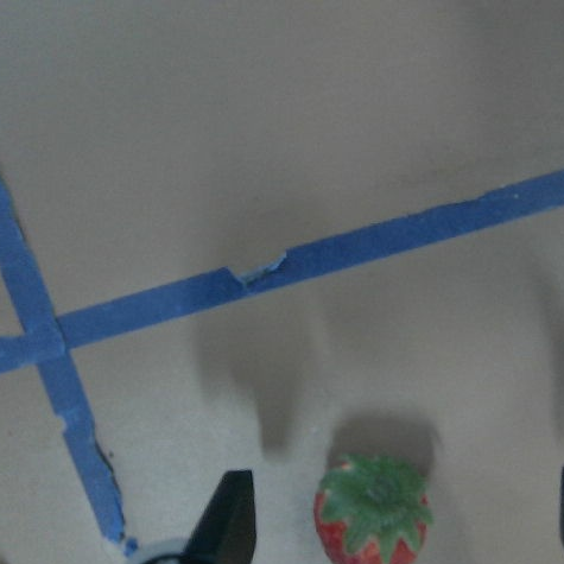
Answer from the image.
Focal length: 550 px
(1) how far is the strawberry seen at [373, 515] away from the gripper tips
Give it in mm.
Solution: 21
